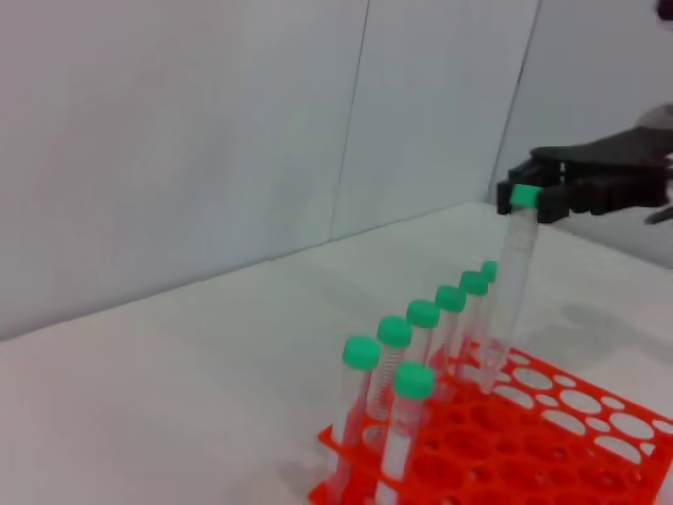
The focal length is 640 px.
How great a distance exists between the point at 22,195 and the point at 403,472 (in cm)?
34.1

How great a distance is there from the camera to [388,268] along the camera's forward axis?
2.430ft

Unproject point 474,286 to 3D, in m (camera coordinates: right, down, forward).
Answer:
(0.104, 0.023, 0.461)

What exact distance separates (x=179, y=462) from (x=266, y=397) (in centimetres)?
9.2

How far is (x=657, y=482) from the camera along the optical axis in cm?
38.9

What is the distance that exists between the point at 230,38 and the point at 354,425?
35.7cm

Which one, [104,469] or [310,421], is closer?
[104,469]

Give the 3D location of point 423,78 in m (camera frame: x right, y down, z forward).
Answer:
(0.115, -0.217, 0.789)

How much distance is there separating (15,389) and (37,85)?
21.6 cm

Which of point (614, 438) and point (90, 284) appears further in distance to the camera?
point (90, 284)

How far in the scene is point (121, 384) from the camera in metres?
0.480

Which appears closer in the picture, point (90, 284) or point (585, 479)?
point (585, 479)

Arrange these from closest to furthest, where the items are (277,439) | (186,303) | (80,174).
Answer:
1. (277,439)
2. (80,174)
3. (186,303)

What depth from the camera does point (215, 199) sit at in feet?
2.036

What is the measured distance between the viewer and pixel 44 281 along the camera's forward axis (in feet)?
1.724

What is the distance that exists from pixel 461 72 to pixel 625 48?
22.8 centimetres

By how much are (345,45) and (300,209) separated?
18.1 cm

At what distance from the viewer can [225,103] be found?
0.583m

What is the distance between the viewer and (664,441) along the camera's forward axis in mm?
432

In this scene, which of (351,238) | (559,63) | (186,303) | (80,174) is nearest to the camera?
(80,174)

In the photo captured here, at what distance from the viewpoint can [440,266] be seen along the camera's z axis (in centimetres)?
77.0

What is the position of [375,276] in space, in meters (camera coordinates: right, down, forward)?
(0.052, 0.024, 0.718)

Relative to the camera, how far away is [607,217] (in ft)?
3.054
